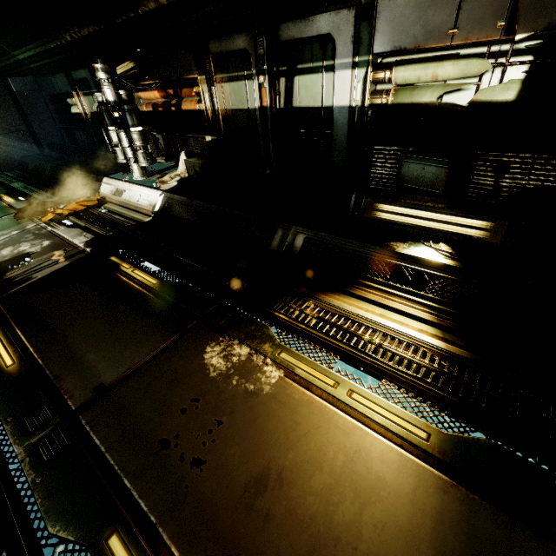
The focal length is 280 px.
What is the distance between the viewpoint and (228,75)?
5836mm

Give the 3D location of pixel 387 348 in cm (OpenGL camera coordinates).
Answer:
(109, -70, -277)

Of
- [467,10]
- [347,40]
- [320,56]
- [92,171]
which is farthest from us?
[92,171]

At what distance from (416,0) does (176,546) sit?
6018 millimetres

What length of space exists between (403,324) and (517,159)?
2.92m

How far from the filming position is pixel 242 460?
205 centimetres

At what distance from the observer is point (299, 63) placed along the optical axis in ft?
15.9

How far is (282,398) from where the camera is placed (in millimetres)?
2432

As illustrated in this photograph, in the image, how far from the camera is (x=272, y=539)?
1687 millimetres

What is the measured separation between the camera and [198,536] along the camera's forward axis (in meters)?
1.72

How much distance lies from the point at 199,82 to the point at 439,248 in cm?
630

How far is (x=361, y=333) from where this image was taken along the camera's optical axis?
299 cm

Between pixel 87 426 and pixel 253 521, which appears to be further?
pixel 87 426

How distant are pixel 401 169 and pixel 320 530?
13.2 ft

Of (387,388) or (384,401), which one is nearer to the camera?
(384,401)

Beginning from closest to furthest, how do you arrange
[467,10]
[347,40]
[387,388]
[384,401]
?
1. [384,401]
2. [387,388]
3. [467,10]
4. [347,40]

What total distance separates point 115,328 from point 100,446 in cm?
143

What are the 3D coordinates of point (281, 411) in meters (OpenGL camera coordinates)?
(0.03, -1.12, -2.34)

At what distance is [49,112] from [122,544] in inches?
650

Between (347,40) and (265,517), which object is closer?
(265,517)

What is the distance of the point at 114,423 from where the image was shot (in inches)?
92.6

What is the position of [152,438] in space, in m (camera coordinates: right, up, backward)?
(-1.01, -1.28, -2.23)

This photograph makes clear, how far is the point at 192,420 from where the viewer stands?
2322 millimetres
